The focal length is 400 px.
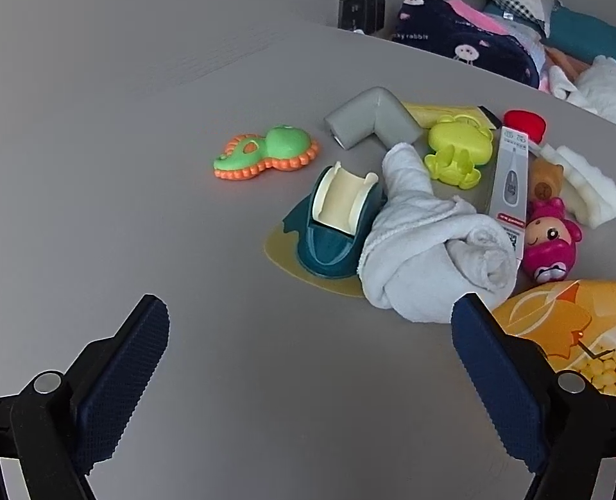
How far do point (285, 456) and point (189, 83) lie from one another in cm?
39.0

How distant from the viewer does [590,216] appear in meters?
0.249

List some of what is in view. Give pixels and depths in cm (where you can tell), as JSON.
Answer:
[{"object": "grey elbow pipe", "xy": [375, 116], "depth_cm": 30.5}, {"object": "rolled white towel", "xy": [429, 251], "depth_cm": 18.5}, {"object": "pink doll", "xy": [551, 241], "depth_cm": 20.8}, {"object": "QR code", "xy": [513, 237]}]

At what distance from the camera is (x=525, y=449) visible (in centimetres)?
6.6

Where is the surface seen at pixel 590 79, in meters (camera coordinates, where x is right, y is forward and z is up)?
(0.889, 0.921, 0.507)

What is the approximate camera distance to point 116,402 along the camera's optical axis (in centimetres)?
7.8

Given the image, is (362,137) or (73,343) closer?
(73,343)

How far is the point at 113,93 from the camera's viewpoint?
33.1 cm

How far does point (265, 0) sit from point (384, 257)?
1.355 feet

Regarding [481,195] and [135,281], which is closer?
[135,281]

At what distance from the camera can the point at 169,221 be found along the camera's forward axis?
0.847ft

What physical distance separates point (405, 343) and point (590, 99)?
45.08 inches

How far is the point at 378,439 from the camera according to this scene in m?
0.169

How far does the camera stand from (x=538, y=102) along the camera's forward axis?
16.39 inches

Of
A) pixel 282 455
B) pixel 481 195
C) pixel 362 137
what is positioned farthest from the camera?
pixel 362 137

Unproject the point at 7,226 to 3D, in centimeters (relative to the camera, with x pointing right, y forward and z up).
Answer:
(-23.5, 24.5, 1.1)

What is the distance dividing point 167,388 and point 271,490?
0.233 ft

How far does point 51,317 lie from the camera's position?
0.656 ft
